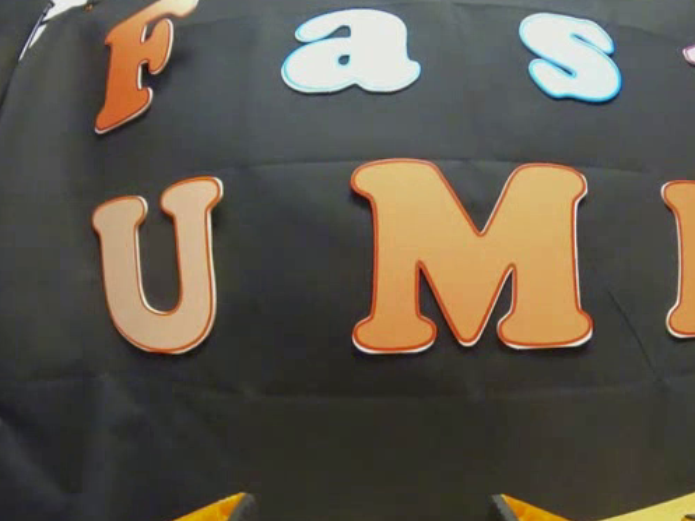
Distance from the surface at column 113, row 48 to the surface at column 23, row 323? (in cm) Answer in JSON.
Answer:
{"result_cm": 62.1}
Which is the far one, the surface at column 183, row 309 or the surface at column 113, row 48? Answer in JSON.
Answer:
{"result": "surface at column 113, row 48"}
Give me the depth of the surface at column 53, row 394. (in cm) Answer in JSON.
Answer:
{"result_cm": 62.3}
